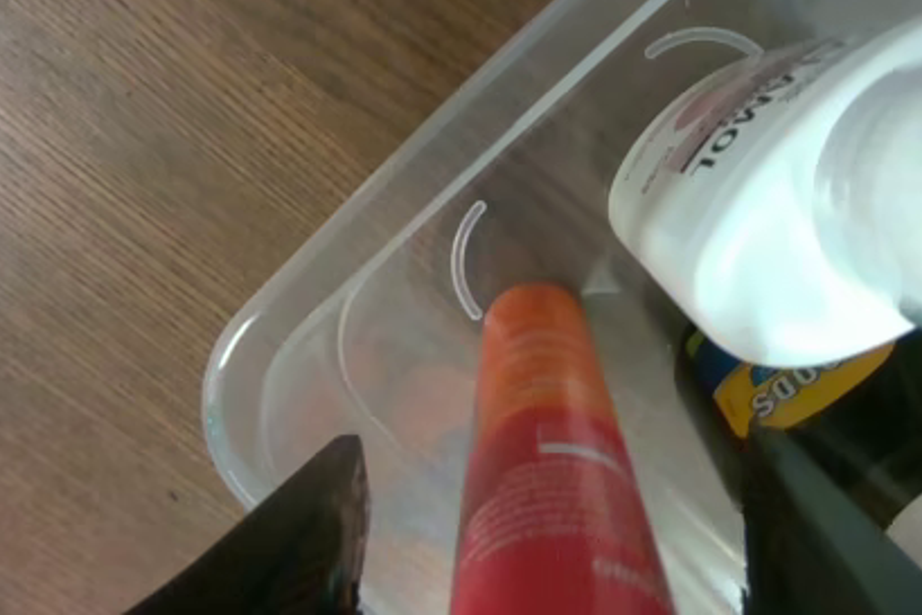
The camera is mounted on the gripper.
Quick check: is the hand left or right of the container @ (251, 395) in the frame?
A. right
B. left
A
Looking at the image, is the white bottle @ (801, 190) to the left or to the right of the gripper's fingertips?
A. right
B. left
A
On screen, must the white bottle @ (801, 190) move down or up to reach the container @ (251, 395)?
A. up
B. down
B
